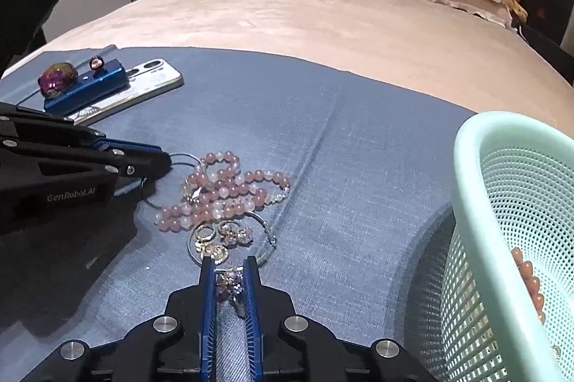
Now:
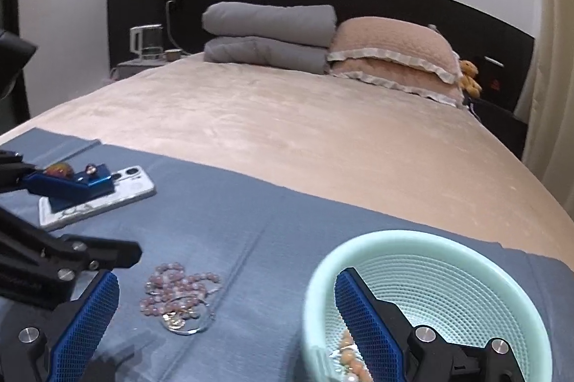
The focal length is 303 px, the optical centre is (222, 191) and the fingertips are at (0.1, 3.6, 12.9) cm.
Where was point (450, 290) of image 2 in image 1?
out of view
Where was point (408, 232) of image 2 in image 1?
[532, 120]
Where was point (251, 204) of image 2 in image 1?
[311, 87]
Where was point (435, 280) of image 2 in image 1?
[561, 198]
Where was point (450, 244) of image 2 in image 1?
[573, 144]
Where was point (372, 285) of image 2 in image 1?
[497, 194]
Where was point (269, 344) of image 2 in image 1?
[364, 285]
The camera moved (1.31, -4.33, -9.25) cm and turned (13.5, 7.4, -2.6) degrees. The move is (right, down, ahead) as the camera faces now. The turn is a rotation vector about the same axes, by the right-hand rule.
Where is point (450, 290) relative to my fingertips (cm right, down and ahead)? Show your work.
In image 1: out of view, so can't triangulate
Estimated depth ≈ 20.4 cm
Right of the camera ≈ 20.6 cm
Down from the camera ≈ 8.9 cm
Offset = (right, down, depth) - fingertips = (20.6, 8.9, 20.4) - (0.1, 3.6, 12.9) = (20.5, 5.3, 7.5) cm
Is that point where the fingertips would close? no
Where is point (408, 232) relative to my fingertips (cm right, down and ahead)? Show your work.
In image 1: (532, 120)
Lens distortion: too large to triangulate
Estimated depth ≈ 22.5 cm
Right of the camera ≈ 16.2 cm
Down from the camera ≈ 3.5 cm
Offset = (right, down, depth) - fingertips = (16.2, 3.5, 22.5) - (0.1, 3.6, 12.9) = (16.1, -0.1, 9.6) cm
Is that point where the fingertips would close? no
